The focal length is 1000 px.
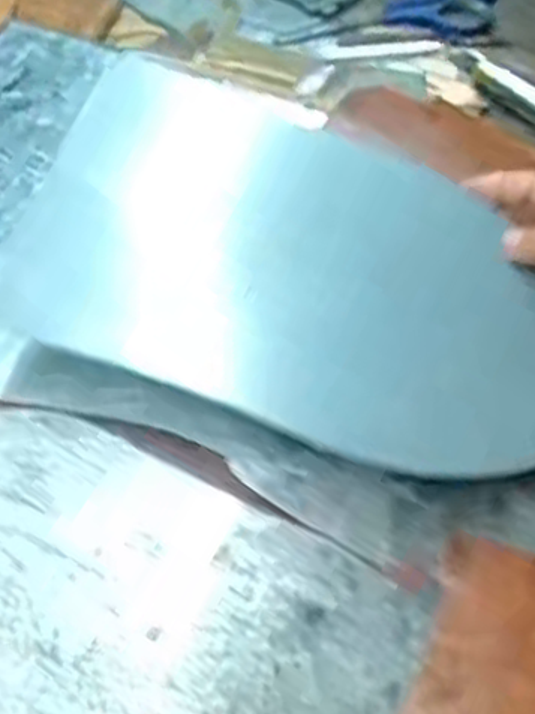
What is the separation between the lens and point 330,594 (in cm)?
52.5

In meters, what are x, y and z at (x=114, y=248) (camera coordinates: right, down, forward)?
(-0.082, -0.059, 0.531)

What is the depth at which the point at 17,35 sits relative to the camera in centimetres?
73.8

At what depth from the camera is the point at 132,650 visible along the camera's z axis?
513mm

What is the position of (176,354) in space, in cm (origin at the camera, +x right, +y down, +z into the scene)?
(-4.8, -0.2, 52.0)

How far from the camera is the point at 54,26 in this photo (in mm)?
748

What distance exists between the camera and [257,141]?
0.530 metres

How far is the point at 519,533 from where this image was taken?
1.748 feet

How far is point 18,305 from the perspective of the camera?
536 millimetres

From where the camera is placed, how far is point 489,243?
0.518 meters

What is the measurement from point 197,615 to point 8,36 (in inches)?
18.10

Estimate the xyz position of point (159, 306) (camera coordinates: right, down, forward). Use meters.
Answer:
(-0.057, -0.027, 0.522)

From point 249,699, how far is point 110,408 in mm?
172

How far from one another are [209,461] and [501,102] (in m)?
0.343

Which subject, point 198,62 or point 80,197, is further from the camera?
point 198,62

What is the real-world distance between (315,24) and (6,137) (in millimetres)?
260

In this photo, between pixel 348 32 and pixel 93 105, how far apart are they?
0.281 metres

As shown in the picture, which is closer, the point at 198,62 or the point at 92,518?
the point at 92,518

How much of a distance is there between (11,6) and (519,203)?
0.441 m

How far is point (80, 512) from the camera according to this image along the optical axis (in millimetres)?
547
